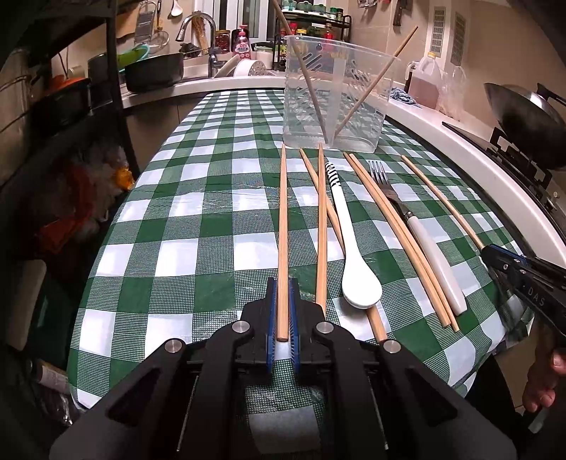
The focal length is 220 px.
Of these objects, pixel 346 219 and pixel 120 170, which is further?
pixel 120 170

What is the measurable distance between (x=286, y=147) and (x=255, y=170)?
7.9cm

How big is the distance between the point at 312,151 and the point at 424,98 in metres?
0.757

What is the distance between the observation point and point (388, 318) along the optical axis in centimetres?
11.7

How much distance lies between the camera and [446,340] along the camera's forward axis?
0.100 metres

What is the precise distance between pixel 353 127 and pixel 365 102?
0.042 meters

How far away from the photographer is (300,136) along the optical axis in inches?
10.84

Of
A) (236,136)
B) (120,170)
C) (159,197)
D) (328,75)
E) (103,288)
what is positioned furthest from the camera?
(120,170)

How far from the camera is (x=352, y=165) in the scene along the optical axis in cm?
25.1

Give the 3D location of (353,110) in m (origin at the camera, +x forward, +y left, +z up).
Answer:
(0.253, -0.094, 0.162)

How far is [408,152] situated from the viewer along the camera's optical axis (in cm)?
32.1

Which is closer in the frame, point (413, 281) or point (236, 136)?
point (413, 281)

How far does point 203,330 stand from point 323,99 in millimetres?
279

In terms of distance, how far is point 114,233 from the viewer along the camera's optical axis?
15.2cm

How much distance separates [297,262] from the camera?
147 millimetres

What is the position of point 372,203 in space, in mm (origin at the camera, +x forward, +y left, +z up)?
(199, -86, 26)

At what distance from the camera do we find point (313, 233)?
16.7cm
